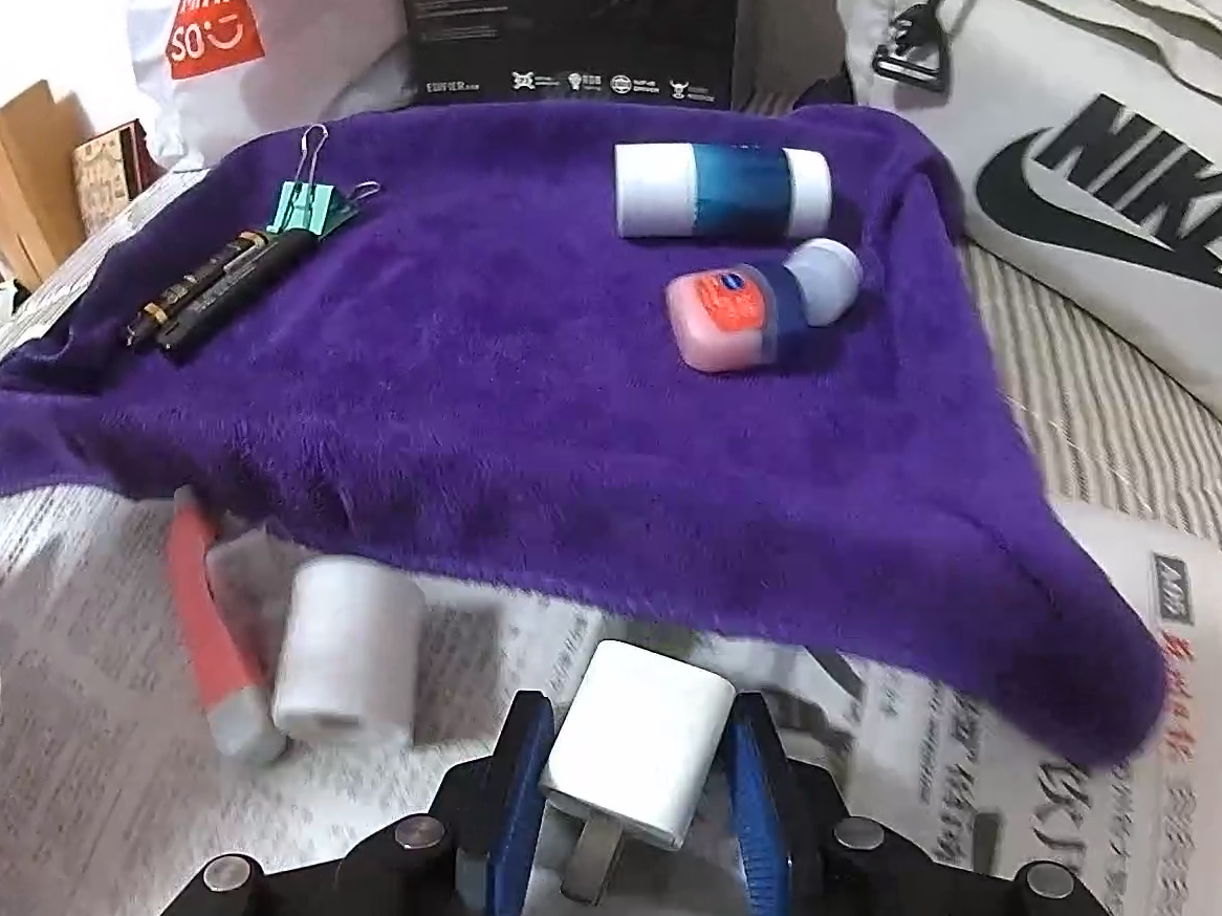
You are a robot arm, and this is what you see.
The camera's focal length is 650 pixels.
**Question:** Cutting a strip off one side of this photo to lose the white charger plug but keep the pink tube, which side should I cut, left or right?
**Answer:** Right.

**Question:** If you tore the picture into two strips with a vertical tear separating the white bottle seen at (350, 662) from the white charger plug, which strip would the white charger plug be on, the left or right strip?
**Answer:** Right.

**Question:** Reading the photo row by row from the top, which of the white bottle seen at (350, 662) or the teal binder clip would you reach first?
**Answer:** The teal binder clip.

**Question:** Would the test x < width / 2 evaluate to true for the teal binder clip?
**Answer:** Yes.

